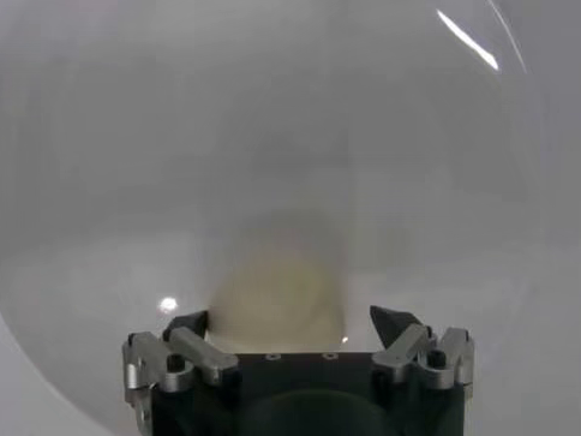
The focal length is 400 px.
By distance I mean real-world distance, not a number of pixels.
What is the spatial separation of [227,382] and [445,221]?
0.163 metres

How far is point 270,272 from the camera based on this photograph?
230mm

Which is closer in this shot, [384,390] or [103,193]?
[384,390]

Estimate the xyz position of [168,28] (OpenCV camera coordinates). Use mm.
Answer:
(-64, -100, 207)

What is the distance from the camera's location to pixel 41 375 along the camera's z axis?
0.709ft

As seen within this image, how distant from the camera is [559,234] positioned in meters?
0.260

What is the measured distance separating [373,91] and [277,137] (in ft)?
0.199

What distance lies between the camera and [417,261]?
24.3cm

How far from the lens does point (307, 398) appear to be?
5.28 inches

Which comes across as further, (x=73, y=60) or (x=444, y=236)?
(x=444, y=236)

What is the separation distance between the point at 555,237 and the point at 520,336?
6.8 cm

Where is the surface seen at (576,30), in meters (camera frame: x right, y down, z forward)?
(0.175, -0.114, 0.250)

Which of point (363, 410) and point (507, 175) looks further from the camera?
point (507, 175)

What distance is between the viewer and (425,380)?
0.483ft

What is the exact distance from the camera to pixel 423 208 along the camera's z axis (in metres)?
0.239

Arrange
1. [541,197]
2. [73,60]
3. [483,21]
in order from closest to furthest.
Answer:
1. [73,60]
2. [483,21]
3. [541,197]

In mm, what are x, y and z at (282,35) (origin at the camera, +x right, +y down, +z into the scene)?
(-5, -100, 218)

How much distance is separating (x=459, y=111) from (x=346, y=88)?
0.221ft

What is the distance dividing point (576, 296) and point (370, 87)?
0.640 ft

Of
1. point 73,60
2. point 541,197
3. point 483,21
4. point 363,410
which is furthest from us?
point 541,197

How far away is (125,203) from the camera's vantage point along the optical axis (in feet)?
0.704

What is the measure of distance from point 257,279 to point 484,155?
0.152 metres

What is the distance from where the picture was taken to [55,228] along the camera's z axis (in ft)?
0.679
